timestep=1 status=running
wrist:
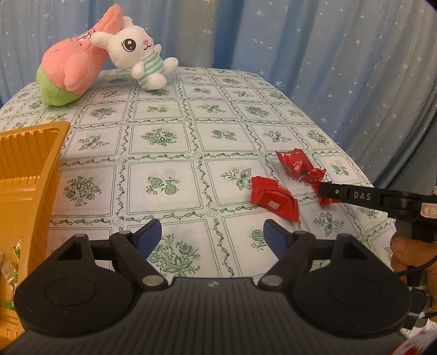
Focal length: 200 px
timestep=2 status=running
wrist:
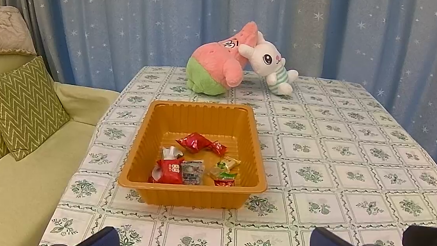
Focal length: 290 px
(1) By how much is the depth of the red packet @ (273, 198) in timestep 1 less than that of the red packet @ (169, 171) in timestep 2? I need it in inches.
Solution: 9.3 inches
